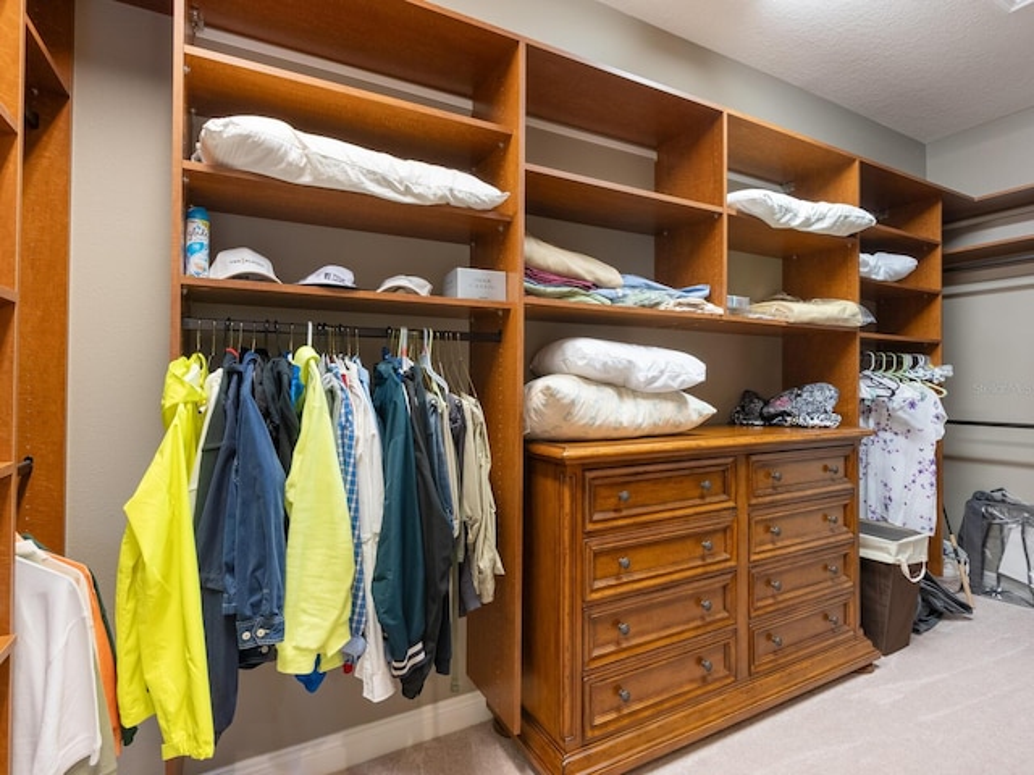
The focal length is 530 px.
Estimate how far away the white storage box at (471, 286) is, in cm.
156.0
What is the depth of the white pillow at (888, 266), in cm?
266.8
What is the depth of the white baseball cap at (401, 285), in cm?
146.5
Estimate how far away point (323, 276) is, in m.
1.354
